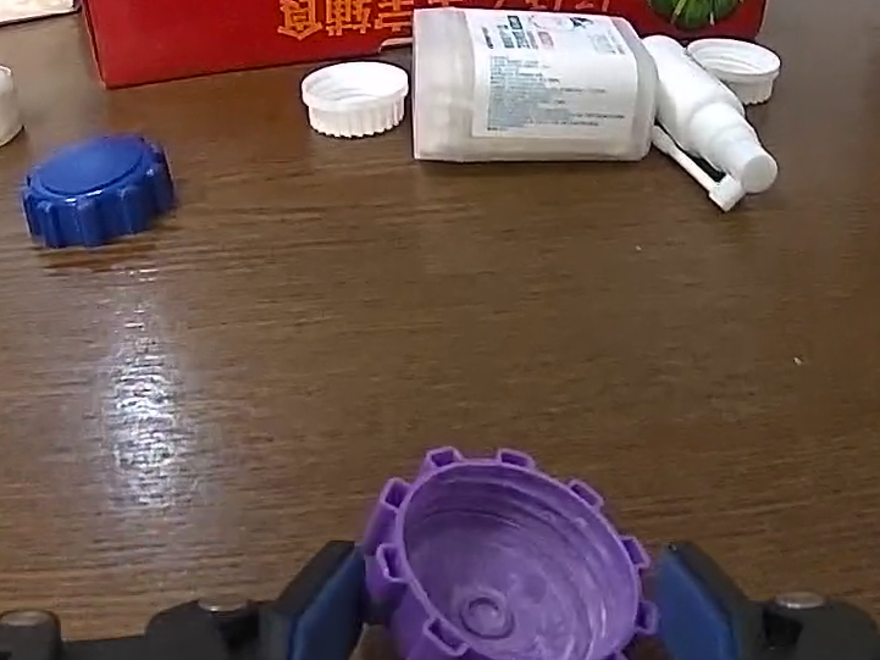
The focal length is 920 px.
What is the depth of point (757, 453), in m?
0.214
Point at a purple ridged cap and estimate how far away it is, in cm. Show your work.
Pixel: (509, 600)
Edge pixels: (369, 524), (632, 650)
Span in the image = √((632 - 369)² + (650 - 524)²) = 292 px
Real span ≈ 5.0 cm
Depth = focal length · real span / span in the image = 920 · 5.0 / 292 = 15.8 cm
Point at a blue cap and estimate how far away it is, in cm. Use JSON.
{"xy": [97, 192], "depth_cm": 27.6}
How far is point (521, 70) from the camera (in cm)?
29.6
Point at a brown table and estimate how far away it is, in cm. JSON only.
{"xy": [643, 320], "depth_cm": 25.4}
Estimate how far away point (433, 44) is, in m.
0.299
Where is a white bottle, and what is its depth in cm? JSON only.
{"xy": [533, 88], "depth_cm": 29.8}
